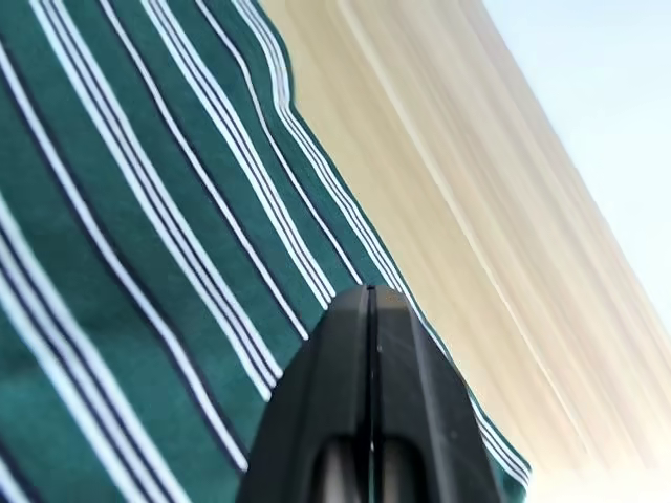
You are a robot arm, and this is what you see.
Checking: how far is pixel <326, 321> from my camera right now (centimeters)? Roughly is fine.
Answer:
7 centimeters.
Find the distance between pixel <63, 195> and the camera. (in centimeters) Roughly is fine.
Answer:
11 centimeters.
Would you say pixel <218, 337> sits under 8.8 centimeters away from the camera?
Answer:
Nope.
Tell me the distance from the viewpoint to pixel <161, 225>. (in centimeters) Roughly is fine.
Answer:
12 centimeters.
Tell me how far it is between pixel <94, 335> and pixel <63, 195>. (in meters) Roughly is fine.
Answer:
0.05 meters.
